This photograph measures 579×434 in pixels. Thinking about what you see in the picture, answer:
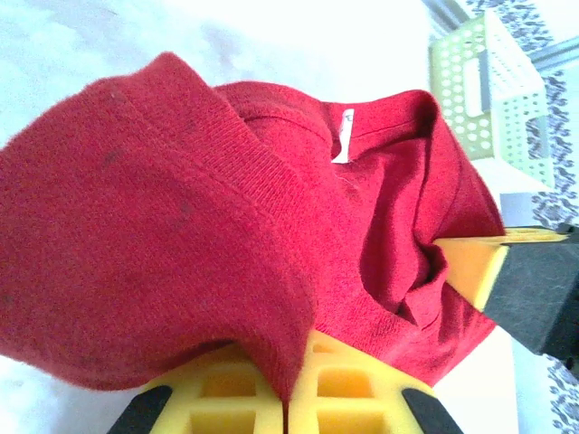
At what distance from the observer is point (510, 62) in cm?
57.2

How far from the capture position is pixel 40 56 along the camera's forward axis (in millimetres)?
191

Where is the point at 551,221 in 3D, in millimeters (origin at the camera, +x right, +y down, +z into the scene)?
(508, 4, 667)

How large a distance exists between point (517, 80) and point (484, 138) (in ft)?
0.95

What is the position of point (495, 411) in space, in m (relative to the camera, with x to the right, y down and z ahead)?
(0.340, 0.308, 0.565)

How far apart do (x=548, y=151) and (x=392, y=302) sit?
2.110ft

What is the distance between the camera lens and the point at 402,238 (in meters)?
0.18

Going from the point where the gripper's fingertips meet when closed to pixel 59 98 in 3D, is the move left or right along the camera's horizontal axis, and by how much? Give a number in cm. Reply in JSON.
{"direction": "left", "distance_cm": 12.5}

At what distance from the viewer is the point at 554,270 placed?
0.17 m

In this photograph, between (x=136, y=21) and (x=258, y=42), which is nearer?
(x=136, y=21)

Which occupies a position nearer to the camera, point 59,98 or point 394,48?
point 59,98

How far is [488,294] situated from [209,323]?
161mm

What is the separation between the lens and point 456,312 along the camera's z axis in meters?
0.19

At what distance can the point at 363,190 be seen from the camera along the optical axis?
0.17m

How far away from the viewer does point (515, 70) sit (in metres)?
0.60

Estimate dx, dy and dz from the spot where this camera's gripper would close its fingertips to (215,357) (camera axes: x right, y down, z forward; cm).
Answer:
(-1.5, -0.5, -1.7)

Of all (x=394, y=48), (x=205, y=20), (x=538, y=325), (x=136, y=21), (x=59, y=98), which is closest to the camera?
(x=538, y=325)

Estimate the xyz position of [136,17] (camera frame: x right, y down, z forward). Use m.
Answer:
(-0.096, -0.132, 0.229)

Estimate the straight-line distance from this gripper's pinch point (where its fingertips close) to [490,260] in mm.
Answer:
129

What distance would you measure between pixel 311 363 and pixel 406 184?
0.13m

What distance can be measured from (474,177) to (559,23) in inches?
24.69

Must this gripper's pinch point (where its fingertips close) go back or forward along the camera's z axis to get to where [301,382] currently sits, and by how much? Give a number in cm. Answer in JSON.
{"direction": "back", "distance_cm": 2.8}

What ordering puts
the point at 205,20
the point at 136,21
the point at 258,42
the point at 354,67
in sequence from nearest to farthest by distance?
the point at 136,21 < the point at 205,20 < the point at 258,42 < the point at 354,67

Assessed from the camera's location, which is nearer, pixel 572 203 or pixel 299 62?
pixel 299 62

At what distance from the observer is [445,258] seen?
0.19m

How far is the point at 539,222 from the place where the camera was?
68.2cm

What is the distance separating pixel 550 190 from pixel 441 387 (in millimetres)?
394
